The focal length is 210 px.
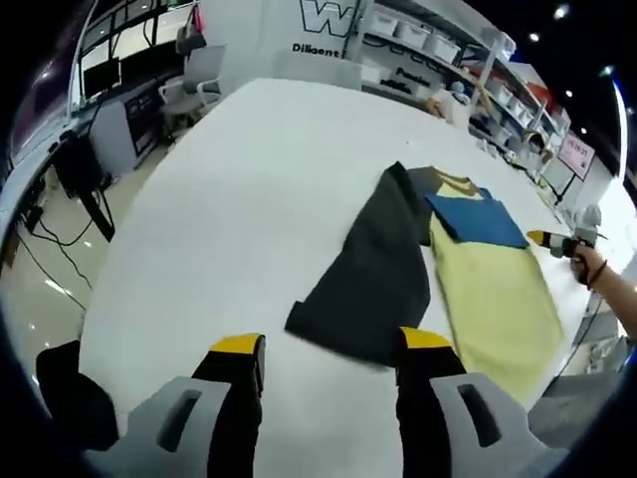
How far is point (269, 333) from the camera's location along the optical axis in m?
0.143

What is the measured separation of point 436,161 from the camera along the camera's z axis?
0.418m

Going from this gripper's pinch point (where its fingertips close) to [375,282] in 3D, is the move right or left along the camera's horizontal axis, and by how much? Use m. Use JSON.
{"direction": "right", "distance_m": 0.051}

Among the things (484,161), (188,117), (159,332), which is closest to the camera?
(159,332)

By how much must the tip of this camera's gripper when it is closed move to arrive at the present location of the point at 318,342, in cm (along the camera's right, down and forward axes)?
(-0.1, 2.7, 2.2)

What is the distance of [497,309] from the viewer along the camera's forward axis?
192 mm

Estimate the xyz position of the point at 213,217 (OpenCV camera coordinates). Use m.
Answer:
(-0.115, -0.022, 0.198)

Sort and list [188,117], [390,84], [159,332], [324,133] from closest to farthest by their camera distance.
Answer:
1. [159,332]
2. [324,133]
3. [188,117]
4. [390,84]

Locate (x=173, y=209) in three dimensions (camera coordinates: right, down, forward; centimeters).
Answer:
(-17.0, -3.3, 19.4)

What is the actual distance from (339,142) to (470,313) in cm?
33.7

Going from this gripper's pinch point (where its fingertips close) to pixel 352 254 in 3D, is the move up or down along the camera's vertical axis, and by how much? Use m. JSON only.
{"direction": "up", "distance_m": 0.036}

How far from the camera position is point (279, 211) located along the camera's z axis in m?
0.221

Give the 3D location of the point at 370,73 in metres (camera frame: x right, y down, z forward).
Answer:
(0.448, -1.570, 1.506)

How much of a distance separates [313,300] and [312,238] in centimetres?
6.4

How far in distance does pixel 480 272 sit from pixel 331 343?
220 mm

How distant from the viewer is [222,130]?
12.72 inches

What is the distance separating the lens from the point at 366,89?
1.930 metres

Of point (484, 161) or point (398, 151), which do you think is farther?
point (484, 161)

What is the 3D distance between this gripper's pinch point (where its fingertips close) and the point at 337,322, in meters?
0.039

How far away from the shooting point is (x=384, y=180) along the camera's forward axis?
27.5 cm

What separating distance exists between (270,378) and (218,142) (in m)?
0.338

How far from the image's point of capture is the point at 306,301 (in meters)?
0.164

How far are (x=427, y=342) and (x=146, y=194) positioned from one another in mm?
321

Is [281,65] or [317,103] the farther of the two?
[281,65]

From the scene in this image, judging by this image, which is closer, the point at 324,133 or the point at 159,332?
the point at 159,332

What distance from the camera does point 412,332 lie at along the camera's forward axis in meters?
0.095

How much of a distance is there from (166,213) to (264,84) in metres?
0.712
